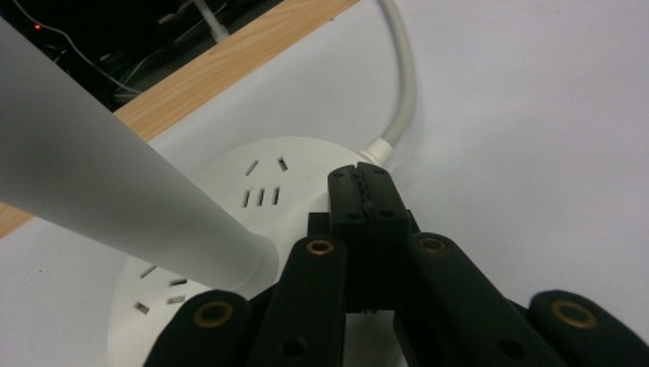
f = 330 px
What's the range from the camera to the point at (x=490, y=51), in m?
~0.166 meters
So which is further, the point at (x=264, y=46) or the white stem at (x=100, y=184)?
The point at (x=264, y=46)
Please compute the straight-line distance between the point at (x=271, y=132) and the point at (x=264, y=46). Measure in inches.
~4.6 inches
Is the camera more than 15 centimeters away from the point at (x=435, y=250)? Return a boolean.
False
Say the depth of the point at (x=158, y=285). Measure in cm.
~12.0 centimeters
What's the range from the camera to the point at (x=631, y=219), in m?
~0.111 meters
